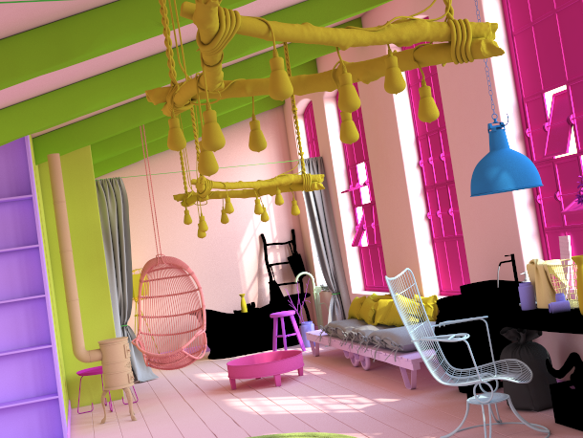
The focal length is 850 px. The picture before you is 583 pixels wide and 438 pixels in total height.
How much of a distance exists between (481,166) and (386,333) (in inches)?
123

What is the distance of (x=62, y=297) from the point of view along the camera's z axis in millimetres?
10112

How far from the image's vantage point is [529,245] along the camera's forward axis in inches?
288

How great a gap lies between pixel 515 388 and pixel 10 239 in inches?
189

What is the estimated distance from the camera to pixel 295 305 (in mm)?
12840

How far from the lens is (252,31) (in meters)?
3.41

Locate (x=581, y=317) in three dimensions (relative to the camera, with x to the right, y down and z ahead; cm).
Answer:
(187, 63, 545)

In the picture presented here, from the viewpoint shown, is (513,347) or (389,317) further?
(389,317)

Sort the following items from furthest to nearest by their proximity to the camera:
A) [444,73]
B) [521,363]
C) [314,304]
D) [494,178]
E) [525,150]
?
[314,304] → [444,73] → [525,150] → [521,363] → [494,178]

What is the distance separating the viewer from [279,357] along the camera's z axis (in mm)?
10195

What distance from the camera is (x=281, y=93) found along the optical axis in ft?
11.1

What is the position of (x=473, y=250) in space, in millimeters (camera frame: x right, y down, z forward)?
(1762, 299, 8182)

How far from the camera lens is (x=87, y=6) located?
5333mm

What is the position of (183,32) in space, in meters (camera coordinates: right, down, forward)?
(-0.92, -1.58, 7.13)

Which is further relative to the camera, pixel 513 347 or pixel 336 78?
pixel 513 347

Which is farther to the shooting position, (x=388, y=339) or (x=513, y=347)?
(x=388, y=339)

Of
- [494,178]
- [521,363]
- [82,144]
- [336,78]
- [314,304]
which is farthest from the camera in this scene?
[314,304]

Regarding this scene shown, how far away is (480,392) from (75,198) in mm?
5351

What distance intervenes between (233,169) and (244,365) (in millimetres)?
5218

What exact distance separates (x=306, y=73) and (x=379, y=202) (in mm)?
2664

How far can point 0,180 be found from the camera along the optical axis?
815cm

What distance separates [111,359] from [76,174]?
2.58 metres

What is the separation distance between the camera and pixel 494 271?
7.83 m
